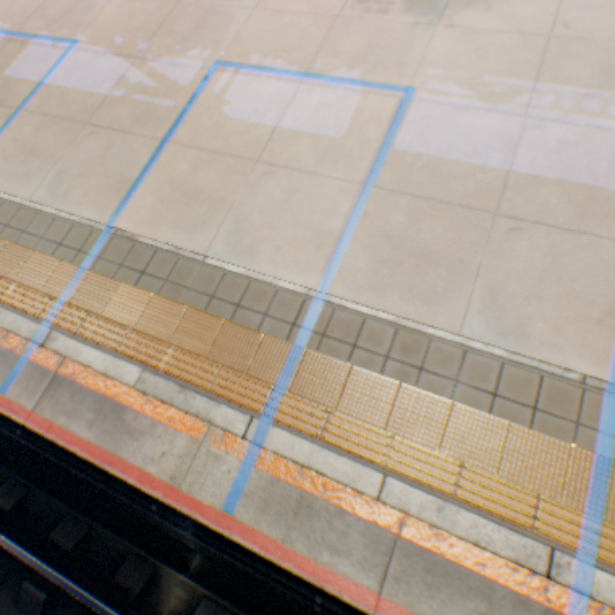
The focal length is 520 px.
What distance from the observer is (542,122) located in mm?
6263

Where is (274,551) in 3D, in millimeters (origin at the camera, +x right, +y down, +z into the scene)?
(-316, 2117, 4806)

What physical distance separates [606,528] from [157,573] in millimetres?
4487

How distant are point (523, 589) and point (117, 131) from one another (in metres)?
7.24

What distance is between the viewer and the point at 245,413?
17.5 ft

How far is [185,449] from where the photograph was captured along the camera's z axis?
5.29 meters

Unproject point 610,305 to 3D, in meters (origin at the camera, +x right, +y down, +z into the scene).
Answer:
(2.89, -0.06, 5.24)

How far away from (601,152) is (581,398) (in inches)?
113

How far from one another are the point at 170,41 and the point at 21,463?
22.4ft

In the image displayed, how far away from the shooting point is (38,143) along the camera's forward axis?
7533mm

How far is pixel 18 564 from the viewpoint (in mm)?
6262

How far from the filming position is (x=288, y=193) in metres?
6.39

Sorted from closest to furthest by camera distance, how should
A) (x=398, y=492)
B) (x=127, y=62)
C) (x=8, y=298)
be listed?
(x=398, y=492) < (x=8, y=298) < (x=127, y=62)

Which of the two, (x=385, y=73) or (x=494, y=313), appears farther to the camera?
(x=385, y=73)

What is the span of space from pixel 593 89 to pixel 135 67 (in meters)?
6.62

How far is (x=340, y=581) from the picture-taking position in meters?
4.65

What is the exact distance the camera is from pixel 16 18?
918 cm

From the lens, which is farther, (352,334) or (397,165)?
(397,165)

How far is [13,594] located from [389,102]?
24.8 feet

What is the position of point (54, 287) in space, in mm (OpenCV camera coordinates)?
(-3228, -274, 6352)

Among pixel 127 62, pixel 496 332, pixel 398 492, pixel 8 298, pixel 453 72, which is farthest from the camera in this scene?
pixel 127 62

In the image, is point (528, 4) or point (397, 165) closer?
point (397, 165)

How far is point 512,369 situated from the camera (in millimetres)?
5152
